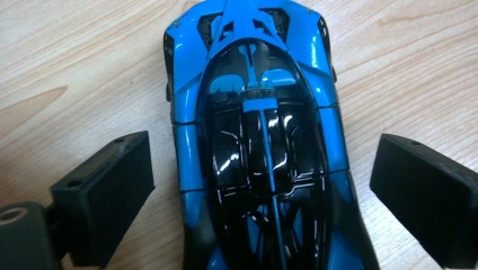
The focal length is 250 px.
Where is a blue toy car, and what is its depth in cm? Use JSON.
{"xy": [273, 218], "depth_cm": 7.3}
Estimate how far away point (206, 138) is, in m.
0.081
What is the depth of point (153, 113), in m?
0.117
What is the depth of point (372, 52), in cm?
12.2
